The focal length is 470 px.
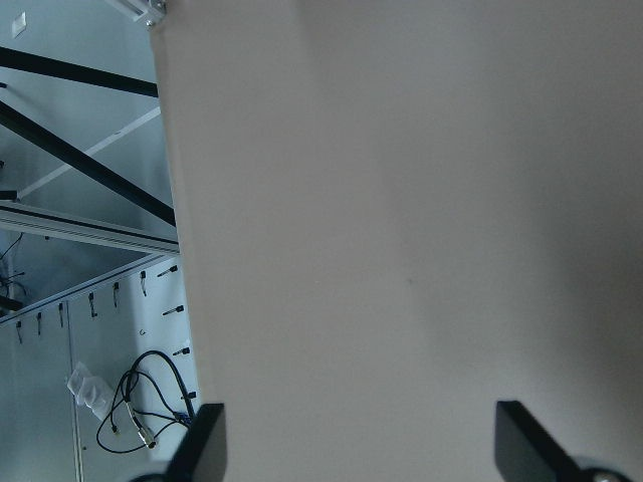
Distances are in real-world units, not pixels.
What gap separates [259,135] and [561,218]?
0.932 ft

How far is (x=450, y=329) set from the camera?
14.34 inches

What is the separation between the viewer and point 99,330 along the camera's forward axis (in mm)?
1537

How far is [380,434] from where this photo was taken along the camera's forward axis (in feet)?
1.24

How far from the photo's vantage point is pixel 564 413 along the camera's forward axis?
32.3 cm

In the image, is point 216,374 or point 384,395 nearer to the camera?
point 384,395

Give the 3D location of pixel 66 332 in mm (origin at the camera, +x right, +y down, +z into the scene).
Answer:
(-884, 312, 1615)

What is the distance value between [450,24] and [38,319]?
5.903 feet

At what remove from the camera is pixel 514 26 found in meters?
0.37

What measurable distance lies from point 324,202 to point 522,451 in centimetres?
32.4

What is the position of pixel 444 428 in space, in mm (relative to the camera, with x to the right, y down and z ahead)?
(94, 142, 358)

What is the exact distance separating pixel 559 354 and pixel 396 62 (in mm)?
272

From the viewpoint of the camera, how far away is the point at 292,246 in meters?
0.44

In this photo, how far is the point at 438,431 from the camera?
14.14 inches

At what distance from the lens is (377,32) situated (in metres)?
0.42

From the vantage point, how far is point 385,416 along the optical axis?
37.9cm

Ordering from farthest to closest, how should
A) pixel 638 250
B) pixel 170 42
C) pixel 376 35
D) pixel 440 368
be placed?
pixel 170 42, pixel 376 35, pixel 440 368, pixel 638 250

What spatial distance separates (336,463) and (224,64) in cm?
40.9

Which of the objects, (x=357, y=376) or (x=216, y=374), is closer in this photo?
(x=357, y=376)

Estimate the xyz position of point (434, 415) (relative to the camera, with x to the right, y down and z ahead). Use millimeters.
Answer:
(88, 134, 362)

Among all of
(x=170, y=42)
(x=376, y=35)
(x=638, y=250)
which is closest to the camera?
(x=638, y=250)

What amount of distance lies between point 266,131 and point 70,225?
2.545 feet

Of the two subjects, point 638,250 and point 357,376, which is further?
point 357,376
